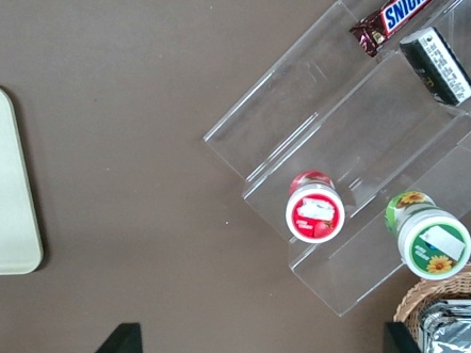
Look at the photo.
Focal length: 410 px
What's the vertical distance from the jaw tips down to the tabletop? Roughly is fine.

399 mm

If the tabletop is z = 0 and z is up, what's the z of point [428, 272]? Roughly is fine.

233 mm

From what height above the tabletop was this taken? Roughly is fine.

536 mm

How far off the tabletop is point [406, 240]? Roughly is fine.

231 mm

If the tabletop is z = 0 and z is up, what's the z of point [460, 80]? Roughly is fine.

141 mm

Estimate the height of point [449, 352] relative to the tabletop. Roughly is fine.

63 mm

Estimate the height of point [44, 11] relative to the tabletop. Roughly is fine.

0 mm

